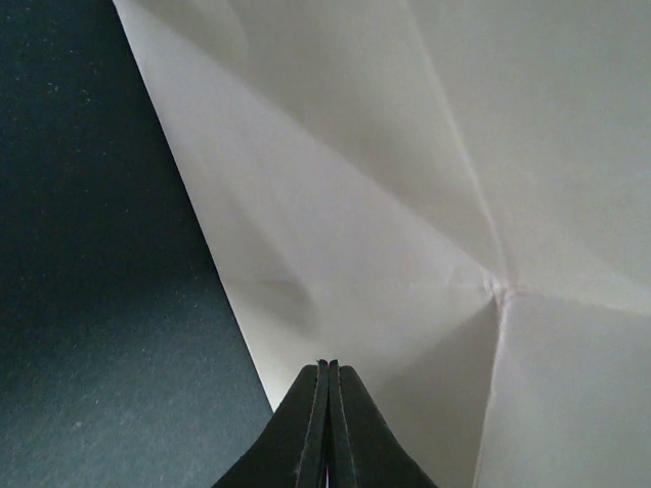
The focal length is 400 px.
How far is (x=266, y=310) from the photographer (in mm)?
116

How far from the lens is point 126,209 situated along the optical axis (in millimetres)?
98

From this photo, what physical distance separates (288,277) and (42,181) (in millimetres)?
61

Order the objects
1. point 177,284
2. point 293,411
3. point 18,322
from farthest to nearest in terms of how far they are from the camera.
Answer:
point 177,284, point 18,322, point 293,411

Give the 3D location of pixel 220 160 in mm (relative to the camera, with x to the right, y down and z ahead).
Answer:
(-27, -21, 102)

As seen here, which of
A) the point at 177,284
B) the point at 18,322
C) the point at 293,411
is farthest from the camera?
the point at 177,284

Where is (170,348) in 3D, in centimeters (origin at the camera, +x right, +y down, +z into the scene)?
(-4.3, 2.9, 11.0)

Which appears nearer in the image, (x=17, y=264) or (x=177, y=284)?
(x=17, y=264)

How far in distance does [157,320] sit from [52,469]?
0.04 meters

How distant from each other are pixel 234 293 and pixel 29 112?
65mm

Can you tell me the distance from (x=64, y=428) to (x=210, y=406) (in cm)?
3.7

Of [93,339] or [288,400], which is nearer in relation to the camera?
[288,400]

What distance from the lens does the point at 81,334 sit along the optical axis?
96 mm

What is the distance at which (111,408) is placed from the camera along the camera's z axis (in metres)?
0.10

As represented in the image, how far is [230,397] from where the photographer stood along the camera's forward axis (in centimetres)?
12.4

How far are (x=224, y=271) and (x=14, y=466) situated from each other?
2.59 inches

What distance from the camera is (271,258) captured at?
0.356 ft

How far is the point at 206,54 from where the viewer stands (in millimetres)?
92

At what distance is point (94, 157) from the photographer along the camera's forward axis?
92mm

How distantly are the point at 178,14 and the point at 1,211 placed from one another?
0.187ft

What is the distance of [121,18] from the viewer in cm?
9.2

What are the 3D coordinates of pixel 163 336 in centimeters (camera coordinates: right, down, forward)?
(-4.4, 2.5, 10.8)
